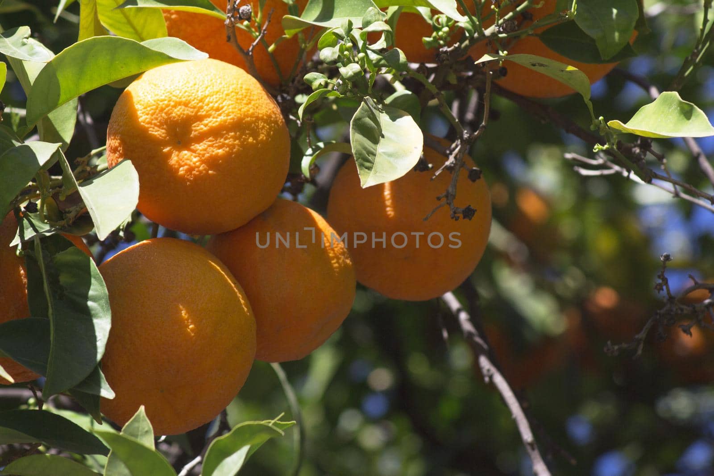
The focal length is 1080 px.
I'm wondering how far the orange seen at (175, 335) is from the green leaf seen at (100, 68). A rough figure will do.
0.11 metres.
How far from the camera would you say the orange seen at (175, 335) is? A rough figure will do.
0.42 metres.
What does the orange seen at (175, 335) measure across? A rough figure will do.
0.08 metres.
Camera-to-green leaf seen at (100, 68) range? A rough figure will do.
0.44 metres.
